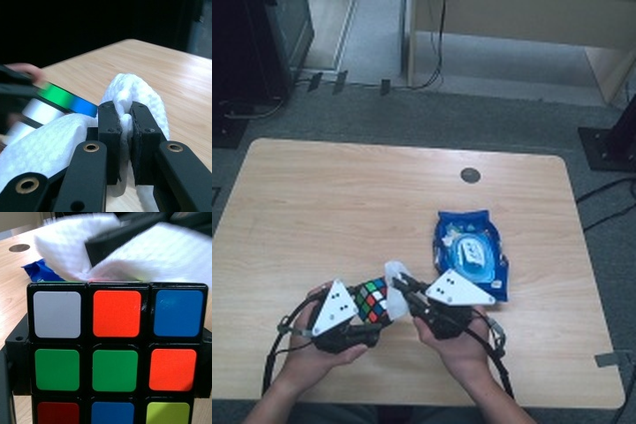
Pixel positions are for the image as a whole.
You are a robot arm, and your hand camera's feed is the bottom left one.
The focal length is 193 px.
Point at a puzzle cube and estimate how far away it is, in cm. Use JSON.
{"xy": [116, 358], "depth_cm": 7.1}
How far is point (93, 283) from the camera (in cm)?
6.8
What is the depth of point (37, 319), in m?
0.07
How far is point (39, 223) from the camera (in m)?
1.74
